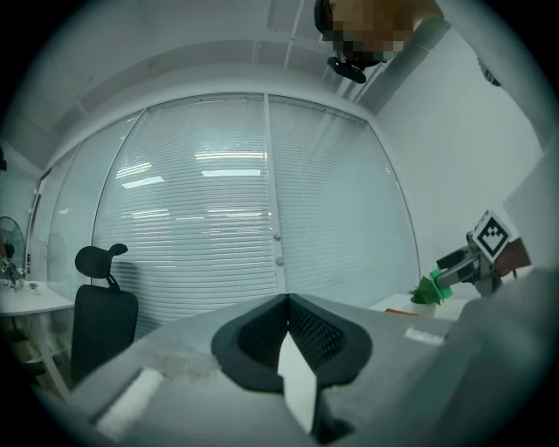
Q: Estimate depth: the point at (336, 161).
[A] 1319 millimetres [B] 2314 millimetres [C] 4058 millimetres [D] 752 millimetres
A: D
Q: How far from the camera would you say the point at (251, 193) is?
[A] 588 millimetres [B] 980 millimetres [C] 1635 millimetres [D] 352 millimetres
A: A
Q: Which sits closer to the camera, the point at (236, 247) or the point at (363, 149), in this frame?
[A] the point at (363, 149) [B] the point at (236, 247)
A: B
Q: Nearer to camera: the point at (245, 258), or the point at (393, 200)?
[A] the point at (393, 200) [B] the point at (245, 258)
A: B
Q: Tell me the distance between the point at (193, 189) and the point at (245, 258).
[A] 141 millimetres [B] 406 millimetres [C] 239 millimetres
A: B
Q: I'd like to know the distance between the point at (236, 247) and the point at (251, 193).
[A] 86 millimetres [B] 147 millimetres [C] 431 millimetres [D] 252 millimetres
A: D
